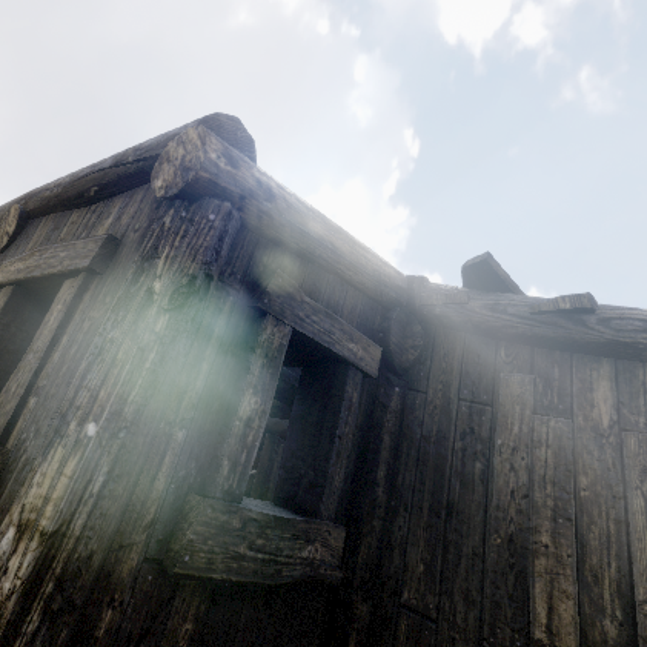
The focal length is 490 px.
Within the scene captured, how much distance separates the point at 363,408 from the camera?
12.0 ft

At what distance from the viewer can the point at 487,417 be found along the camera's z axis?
353 centimetres

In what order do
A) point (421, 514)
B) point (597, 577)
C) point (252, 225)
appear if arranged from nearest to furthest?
point (252, 225) → point (597, 577) → point (421, 514)

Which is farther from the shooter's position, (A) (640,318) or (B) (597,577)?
(A) (640,318)

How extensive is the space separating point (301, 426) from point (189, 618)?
138cm

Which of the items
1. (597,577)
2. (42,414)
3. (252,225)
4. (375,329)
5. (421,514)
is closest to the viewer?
(42,414)

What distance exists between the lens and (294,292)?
2.81 m

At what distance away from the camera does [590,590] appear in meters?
2.83

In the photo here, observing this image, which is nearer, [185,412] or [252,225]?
[185,412]

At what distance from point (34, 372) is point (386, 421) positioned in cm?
244

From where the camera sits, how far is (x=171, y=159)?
2412 mm

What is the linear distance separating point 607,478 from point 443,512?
94 cm

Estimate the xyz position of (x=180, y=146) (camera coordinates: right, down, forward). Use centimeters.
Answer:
(-74, -92, 240)

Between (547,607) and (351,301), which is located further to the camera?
(351,301)

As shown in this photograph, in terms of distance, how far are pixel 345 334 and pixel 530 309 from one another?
131cm

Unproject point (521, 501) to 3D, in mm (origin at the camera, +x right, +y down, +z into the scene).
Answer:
(1133, 1030, 3163)

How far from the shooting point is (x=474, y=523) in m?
3.25

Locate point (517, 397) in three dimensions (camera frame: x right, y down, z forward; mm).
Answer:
(1235, 464, 3468)

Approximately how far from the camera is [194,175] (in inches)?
88.1

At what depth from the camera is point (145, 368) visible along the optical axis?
199 centimetres

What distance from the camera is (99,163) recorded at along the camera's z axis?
10.2 ft

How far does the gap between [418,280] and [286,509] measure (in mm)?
2122

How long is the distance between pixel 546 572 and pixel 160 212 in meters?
2.78
